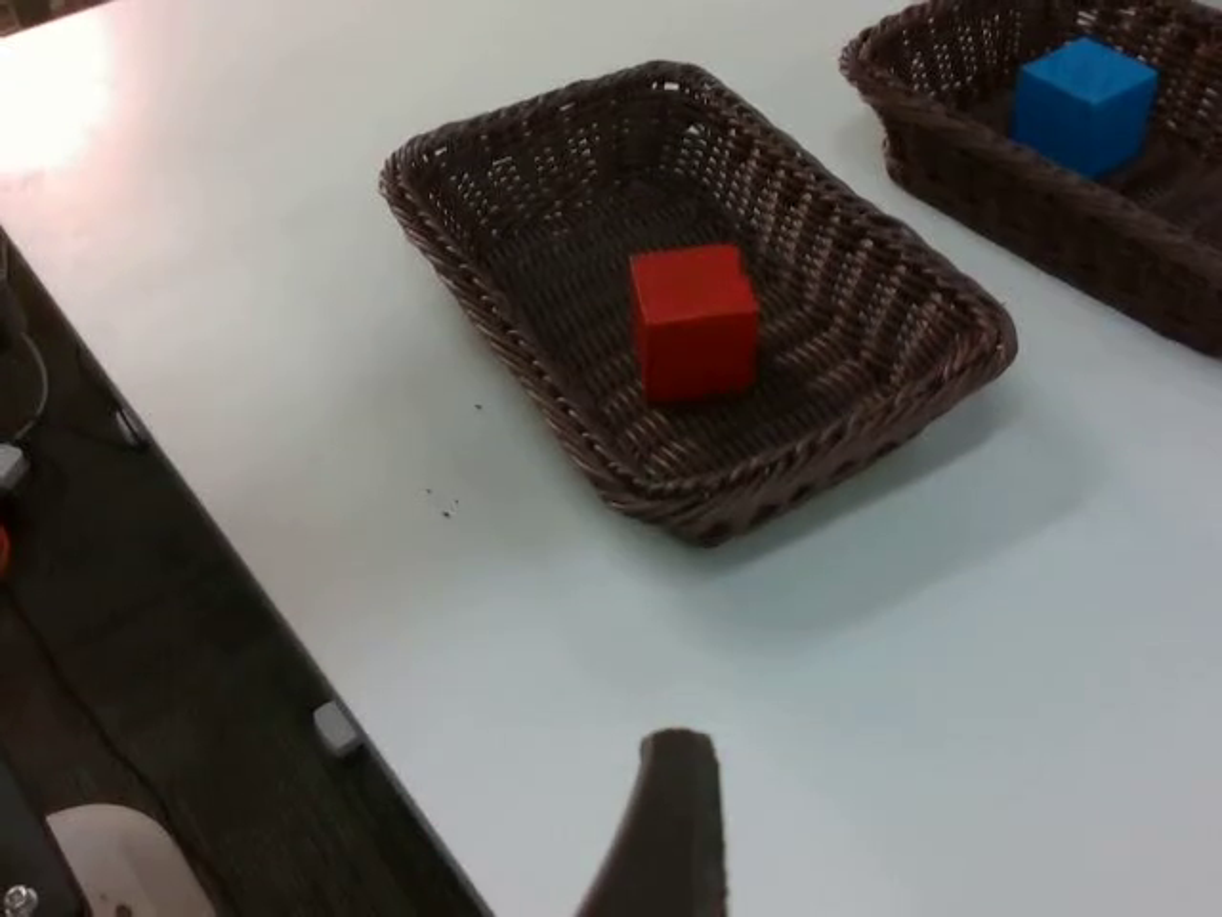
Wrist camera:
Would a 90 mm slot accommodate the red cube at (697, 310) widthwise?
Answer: Yes.
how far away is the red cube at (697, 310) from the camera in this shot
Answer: 501 mm.
